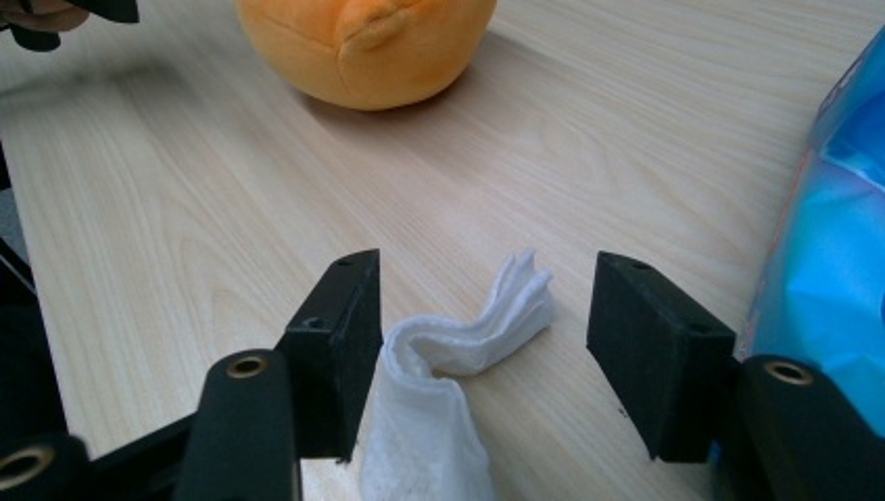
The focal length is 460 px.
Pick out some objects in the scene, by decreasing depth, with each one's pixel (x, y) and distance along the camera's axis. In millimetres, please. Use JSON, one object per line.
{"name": "orange plush toy", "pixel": [364, 55], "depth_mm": 208}
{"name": "white cloth", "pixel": [422, 439], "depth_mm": 140}
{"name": "blue plastic package", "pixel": [819, 301], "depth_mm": 107}

